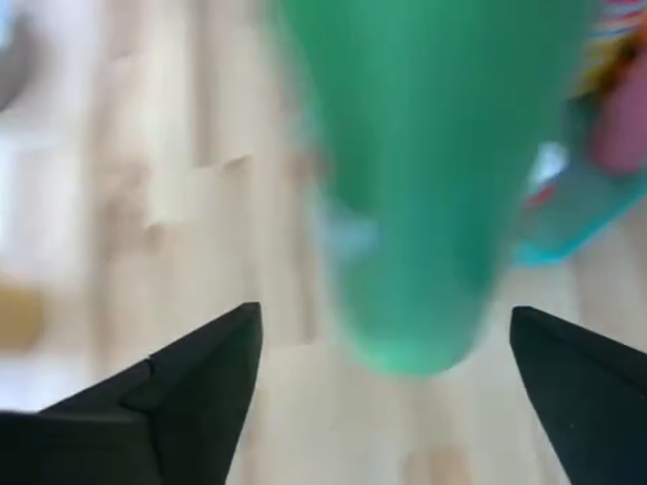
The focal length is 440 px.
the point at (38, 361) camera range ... 35 cm
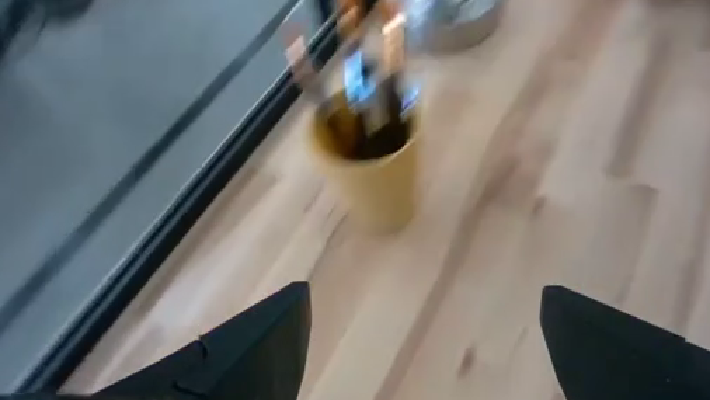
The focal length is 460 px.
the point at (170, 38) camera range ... 222 cm
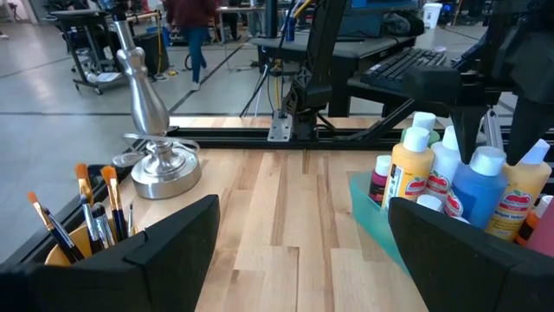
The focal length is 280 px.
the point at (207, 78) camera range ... 404 cm
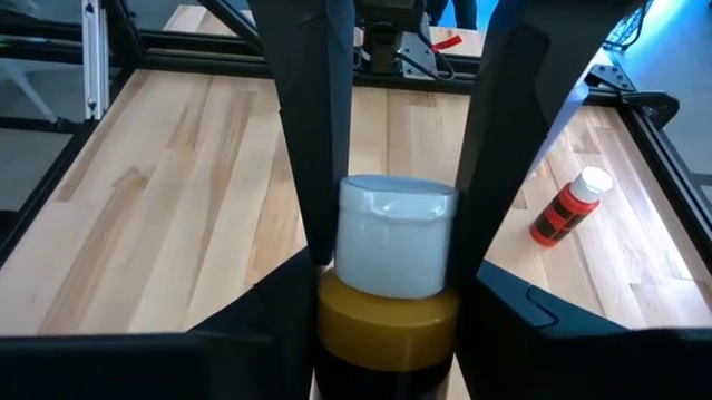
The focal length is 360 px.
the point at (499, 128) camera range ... 7 cm
